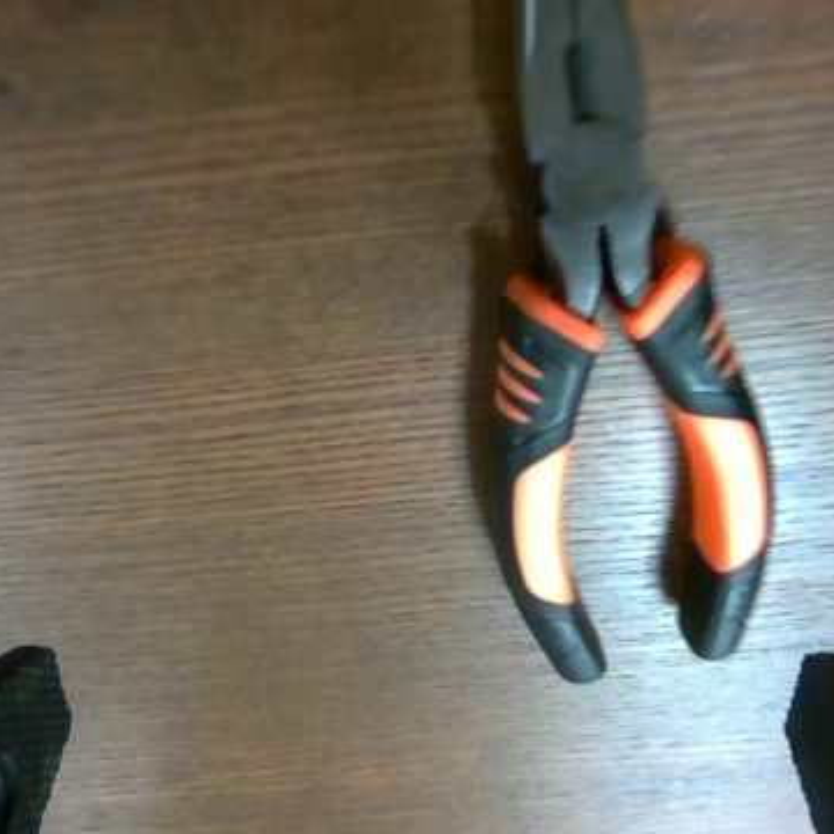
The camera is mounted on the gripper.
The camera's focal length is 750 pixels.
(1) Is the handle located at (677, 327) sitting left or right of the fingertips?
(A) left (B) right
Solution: B
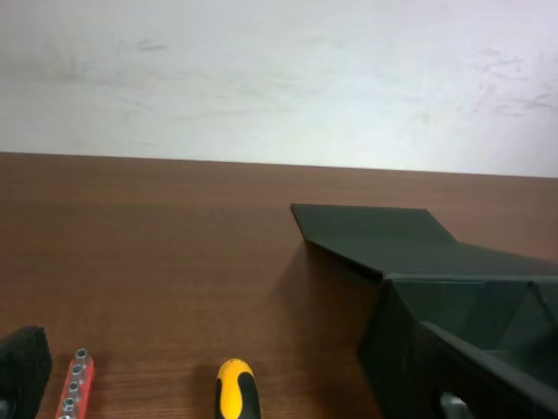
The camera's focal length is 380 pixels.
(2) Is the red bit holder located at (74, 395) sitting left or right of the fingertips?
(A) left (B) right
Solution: A
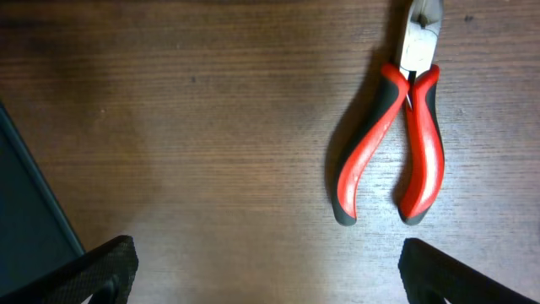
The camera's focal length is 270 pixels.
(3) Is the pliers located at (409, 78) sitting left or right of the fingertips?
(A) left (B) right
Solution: B
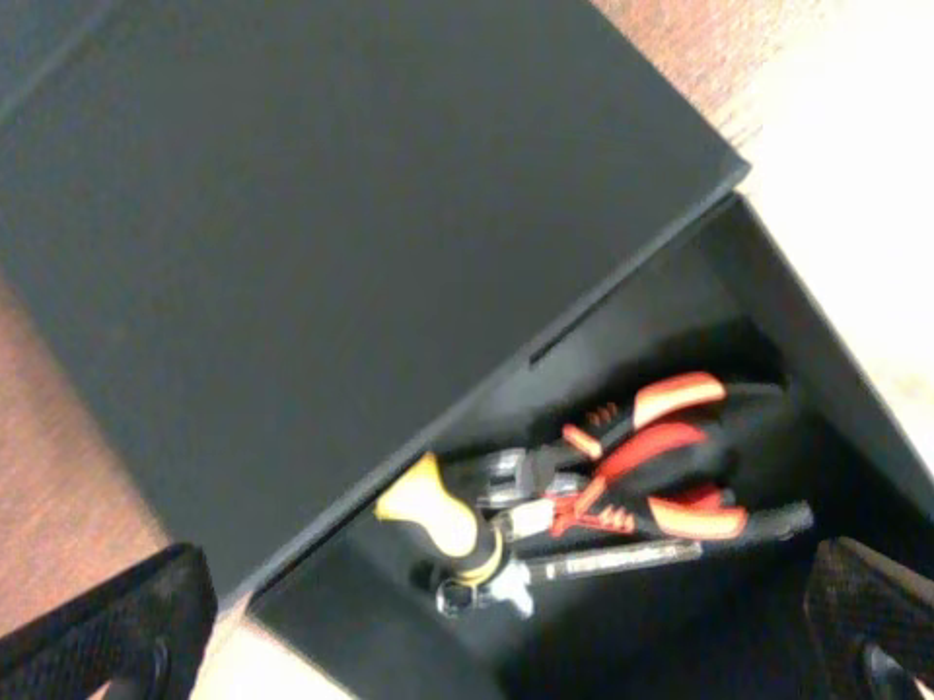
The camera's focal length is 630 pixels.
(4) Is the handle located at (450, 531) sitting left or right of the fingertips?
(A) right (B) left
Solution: B
